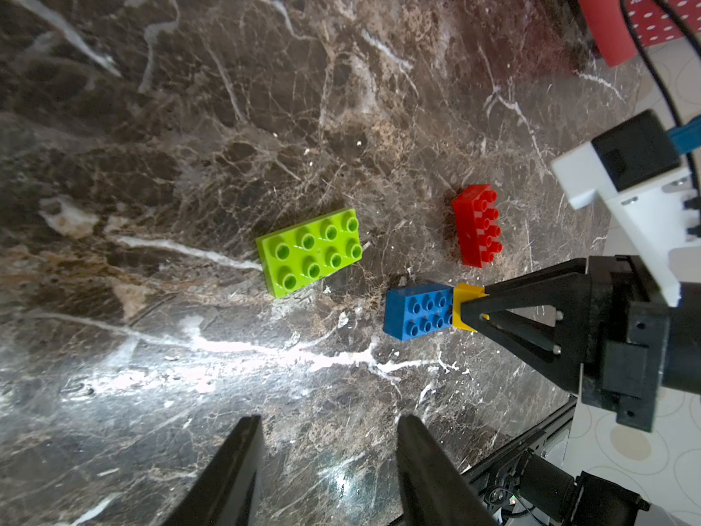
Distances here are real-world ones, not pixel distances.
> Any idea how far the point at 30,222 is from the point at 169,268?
The point at 30,222 and the point at 169,268 sit about 4.8 cm from each other.
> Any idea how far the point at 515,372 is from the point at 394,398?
The point at 515,372 and the point at 394,398 sit about 26.3 cm from each other.
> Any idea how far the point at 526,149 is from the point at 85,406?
The point at 526,149 and the point at 85,406 sit about 42.2 cm from each other.
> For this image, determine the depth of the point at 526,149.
The camera depth at the point at 526,149 is 34.5 cm.
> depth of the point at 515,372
The point at 515,372 lies at roughly 43.2 cm from the camera.
